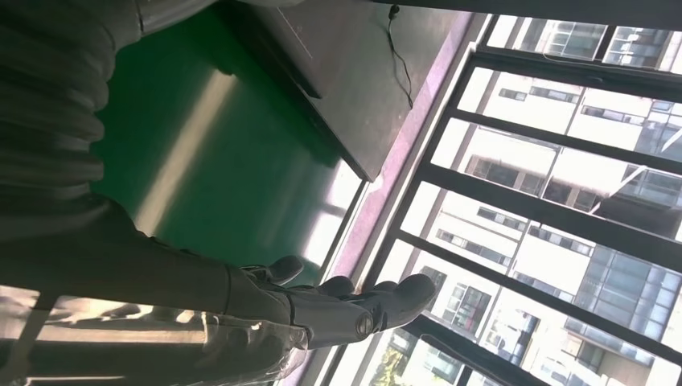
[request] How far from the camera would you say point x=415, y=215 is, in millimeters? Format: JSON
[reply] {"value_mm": 3156}
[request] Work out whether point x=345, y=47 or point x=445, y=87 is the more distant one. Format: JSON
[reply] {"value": "point x=445, y=87"}
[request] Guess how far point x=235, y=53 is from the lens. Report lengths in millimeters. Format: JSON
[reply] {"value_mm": 412}
